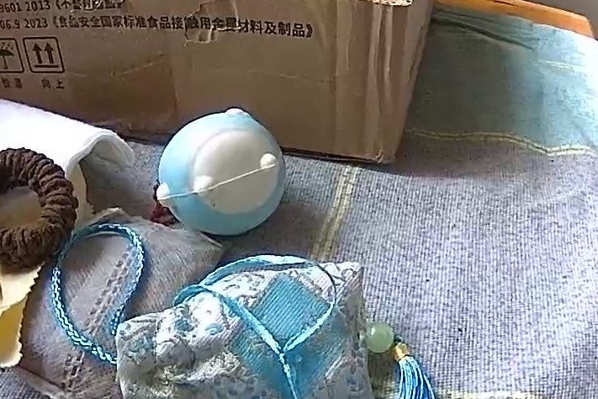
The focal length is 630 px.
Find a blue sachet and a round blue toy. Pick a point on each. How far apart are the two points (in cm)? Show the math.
Blue sachet: pixel (253, 352), depth ≈ 17.1 cm
Round blue toy: pixel (221, 172), depth ≈ 21.1 cm
Gap in the image plane ≈ 5.8 cm
Depth gap = 21.1 - 17.1 = 4.0 cm
Distance = sqrt(gap in the image plane^2 + depth gap^2) = sqrt(5.8^2 + 4.0^2) = 7.0 cm
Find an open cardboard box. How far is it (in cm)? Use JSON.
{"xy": [177, 49], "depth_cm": 24.8}
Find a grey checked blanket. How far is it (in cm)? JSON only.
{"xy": [531, 251], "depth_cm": 22.9}
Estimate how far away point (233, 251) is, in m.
0.23
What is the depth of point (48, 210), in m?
0.20
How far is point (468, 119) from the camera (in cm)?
29.7
